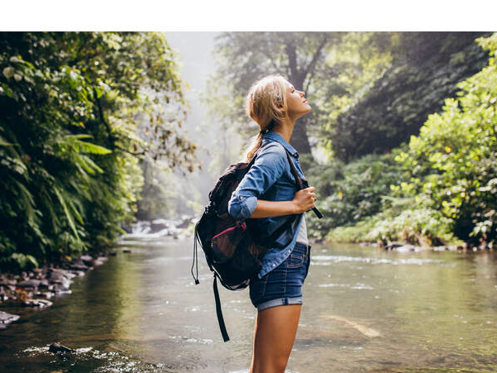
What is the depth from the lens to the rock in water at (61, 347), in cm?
329.3
